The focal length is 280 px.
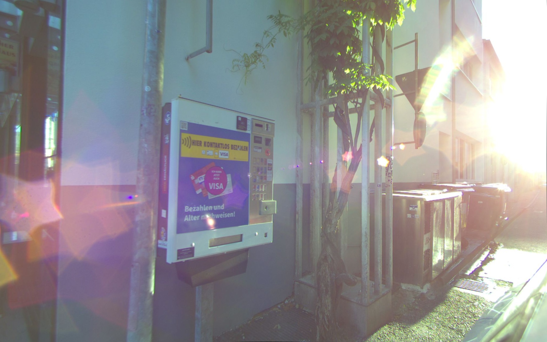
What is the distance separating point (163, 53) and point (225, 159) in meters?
0.81

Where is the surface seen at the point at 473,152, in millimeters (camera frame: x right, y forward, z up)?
(8085, 11246, 565)

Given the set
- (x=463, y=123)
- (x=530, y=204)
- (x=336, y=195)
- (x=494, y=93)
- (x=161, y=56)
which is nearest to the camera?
(x=161, y=56)

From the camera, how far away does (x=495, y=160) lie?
14.4 meters

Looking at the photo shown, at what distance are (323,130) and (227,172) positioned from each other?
1469 millimetres

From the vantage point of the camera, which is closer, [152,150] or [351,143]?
[152,150]

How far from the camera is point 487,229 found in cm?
838

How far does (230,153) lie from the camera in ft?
7.03

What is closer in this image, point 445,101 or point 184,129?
point 184,129

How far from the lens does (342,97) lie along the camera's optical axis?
2.95 metres

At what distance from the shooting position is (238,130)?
221cm

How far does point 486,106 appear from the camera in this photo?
1217 cm

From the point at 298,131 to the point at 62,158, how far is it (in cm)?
234

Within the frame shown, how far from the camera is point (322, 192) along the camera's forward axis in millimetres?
3125

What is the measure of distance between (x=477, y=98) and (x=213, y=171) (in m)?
12.6

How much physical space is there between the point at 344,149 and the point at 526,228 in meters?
10.2

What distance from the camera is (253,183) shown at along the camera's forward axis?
2.25 metres

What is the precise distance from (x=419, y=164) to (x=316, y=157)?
3.82 meters

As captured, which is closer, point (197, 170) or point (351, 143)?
point (197, 170)

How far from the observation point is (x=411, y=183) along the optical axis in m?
5.98

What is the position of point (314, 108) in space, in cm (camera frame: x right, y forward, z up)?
(52, 332, 67)

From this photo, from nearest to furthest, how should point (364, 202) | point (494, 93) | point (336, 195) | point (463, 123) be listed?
point (336, 195), point (364, 202), point (463, 123), point (494, 93)

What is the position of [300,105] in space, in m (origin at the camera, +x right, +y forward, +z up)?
(0.37, 3.40, 0.73)
